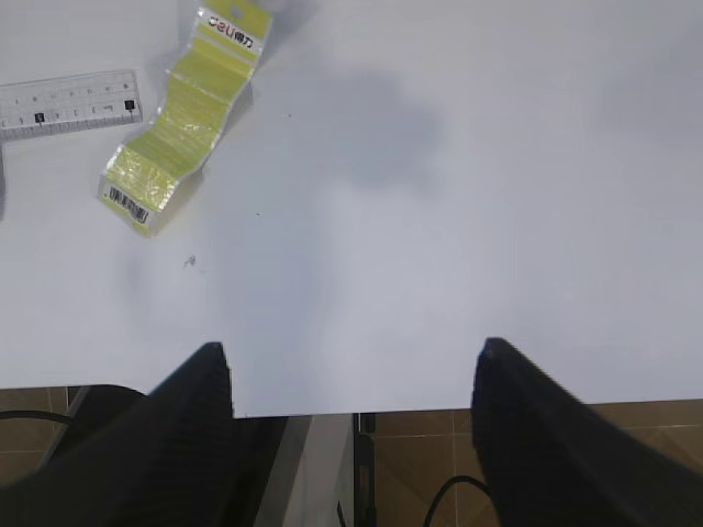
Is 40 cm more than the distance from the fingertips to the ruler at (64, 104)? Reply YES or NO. YES
